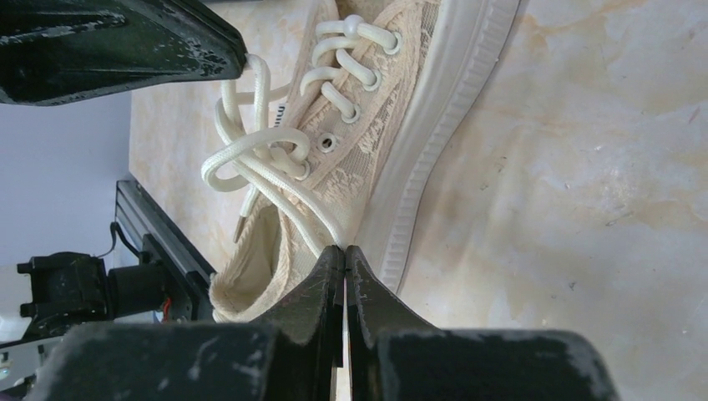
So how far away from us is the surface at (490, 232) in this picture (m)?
~0.169 metres

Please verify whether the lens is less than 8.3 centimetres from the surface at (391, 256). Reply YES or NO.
NO

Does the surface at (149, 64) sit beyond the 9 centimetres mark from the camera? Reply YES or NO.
YES

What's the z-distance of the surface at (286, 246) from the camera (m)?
~0.159 metres

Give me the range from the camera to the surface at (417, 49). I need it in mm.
~138 millimetres

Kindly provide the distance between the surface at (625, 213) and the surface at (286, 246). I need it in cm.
~13.3 centimetres

